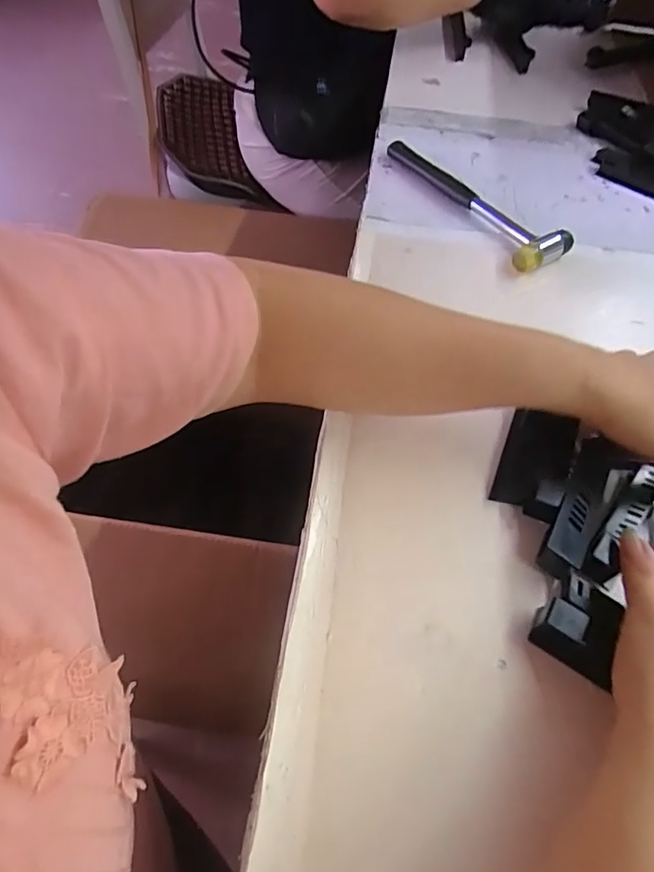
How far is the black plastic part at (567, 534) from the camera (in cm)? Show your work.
Opposite edges: (584, 496), (552, 577)
Actual span ≈ 5.4 cm
Span in pixels = √((584 - 552)² + (577 - 496)²) = 87 px
Focal length ≈ 510 px
Depth = focal length · actual span / span in pixels = 510 · 5.4 / 87 = 31.7 cm
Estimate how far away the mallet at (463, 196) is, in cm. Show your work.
Opposite edges: (386, 151), (570, 250)
Actual span ≈ 21.8 cm
Span in pixels = √((570 - 386)² + (250 - 151)²) = 209 px
Depth = focal length · actual span / span in pixels = 510 · 21.8 / 209 = 53.2 cm
